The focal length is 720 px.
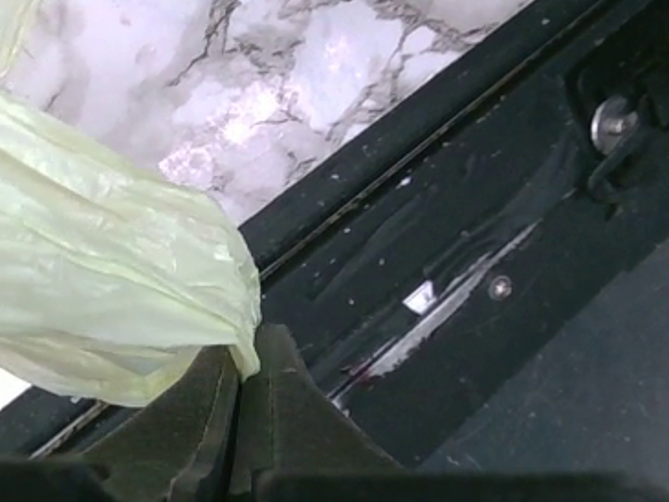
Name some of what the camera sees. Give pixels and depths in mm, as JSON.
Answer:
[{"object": "bunched bag handle", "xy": [63, 279], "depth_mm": 153}]

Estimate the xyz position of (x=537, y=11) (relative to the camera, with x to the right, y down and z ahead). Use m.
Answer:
(0.093, -0.110, 0.335)

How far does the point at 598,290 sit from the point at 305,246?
172mm

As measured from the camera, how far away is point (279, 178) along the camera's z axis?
291mm

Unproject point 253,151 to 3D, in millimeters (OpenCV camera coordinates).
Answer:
(-32, -39, 283)

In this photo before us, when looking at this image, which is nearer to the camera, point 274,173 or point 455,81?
point 274,173

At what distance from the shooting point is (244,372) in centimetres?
11.4

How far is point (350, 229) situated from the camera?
312 millimetres

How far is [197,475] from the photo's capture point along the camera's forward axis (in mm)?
73

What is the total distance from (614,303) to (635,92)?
4.35 inches

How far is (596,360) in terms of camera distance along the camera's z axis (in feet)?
1.296

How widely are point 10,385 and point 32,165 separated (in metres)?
0.131

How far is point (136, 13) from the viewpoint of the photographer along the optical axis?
252 millimetres

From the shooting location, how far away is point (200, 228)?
155mm

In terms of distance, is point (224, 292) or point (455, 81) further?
point (455, 81)

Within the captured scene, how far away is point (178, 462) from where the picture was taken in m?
0.078

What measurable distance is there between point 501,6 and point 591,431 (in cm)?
23.3

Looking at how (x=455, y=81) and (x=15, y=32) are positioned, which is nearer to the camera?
(x=15, y=32)
